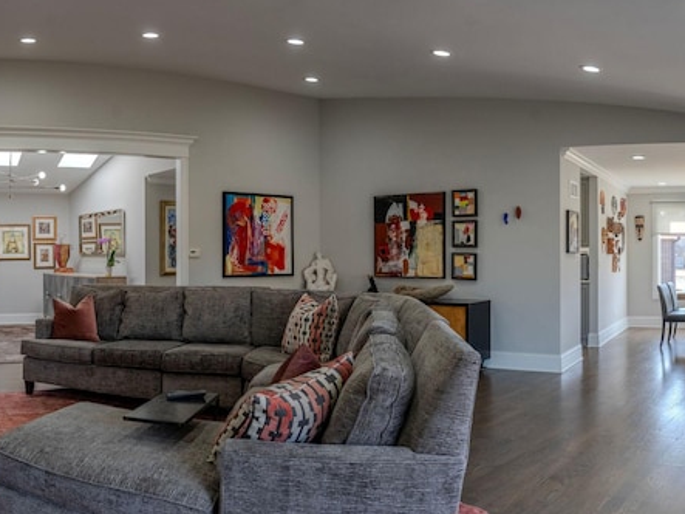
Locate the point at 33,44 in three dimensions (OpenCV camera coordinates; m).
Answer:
(-2.60, -1.79, 6.11)

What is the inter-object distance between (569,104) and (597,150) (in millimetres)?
663

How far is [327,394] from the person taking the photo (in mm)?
2380

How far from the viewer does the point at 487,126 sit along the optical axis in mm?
7513

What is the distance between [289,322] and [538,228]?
321cm

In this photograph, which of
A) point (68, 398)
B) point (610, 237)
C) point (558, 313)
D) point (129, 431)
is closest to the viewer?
point (129, 431)

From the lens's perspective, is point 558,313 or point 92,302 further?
point 558,313

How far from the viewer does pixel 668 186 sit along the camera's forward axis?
11.7 m

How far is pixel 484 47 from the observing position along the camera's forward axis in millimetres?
5269

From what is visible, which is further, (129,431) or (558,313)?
(558,313)

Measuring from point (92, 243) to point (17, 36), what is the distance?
5893 millimetres

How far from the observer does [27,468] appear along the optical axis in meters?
2.52

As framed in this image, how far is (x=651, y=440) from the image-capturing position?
464cm

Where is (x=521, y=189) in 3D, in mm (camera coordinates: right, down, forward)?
(1789, -671, 7365)

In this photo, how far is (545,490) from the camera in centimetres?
361

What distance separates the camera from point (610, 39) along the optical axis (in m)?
4.64

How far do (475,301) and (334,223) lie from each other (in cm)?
191

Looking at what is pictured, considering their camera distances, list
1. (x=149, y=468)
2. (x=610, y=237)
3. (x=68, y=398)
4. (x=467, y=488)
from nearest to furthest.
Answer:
(x=149, y=468)
(x=467, y=488)
(x=68, y=398)
(x=610, y=237)

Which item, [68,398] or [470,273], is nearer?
[68,398]

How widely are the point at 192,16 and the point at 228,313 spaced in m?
2.21

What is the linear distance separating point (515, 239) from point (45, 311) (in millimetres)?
8111

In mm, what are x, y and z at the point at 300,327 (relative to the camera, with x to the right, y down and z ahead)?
(-286, 481, 5005)

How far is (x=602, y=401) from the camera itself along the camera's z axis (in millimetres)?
5816
